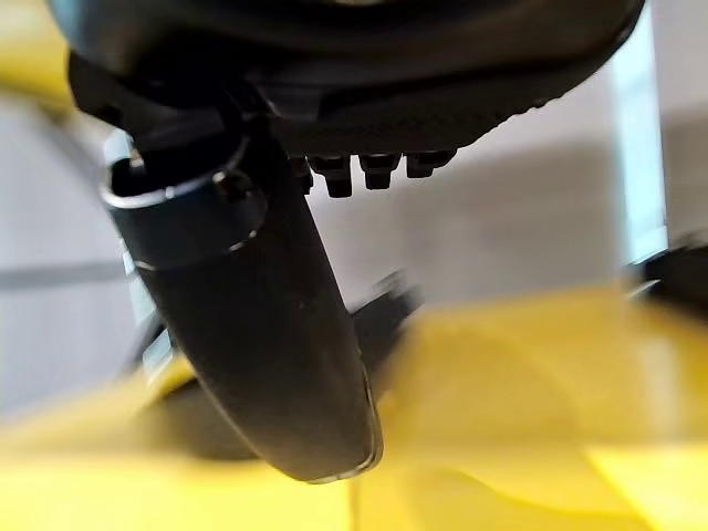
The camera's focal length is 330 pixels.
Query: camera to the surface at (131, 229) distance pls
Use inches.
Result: It's about 2.1 in away.
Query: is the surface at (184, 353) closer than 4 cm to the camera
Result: No.
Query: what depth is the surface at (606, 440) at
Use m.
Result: 0.124 m.
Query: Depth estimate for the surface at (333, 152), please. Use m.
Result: Its depth is about 0.068 m.
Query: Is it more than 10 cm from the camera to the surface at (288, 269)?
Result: No.
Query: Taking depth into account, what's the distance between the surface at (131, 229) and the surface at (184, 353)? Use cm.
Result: Around 2.6 cm, point to point.
